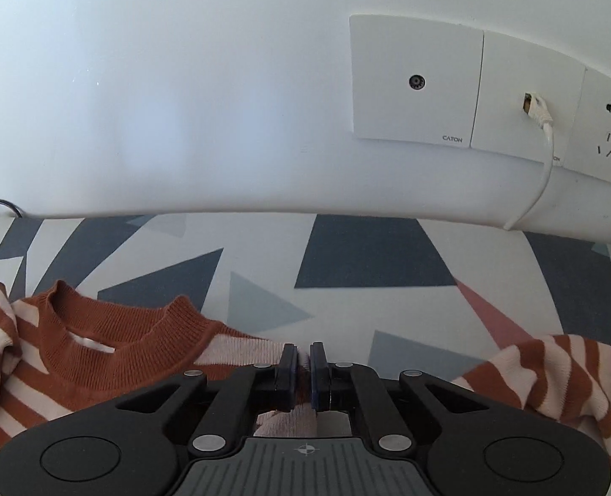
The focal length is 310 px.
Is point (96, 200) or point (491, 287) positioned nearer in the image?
point (491, 287)

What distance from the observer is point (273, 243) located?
28.6 cm

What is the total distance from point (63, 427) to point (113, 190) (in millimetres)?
316

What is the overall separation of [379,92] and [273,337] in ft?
0.64

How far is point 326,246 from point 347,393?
19.6 centimetres

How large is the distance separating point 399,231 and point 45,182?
0.42 metres

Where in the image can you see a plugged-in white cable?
[549,148]

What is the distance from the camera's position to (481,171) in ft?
0.79

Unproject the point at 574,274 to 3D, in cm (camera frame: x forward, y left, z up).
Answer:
(22.0, -25.5, -1.8)

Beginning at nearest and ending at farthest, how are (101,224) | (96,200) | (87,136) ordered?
(87,136) < (96,200) < (101,224)

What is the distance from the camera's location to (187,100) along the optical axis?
0.757 ft

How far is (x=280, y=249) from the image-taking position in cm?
28.1

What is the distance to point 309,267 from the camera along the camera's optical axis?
26.2 centimetres

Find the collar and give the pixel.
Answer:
(119, 340)

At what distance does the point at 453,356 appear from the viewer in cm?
19.0

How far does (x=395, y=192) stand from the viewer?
0.27 meters

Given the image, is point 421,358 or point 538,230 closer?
point 421,358

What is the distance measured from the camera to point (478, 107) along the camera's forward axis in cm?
20.4

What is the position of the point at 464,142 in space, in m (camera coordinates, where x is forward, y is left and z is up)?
(0.226, -0.129, 0.089)
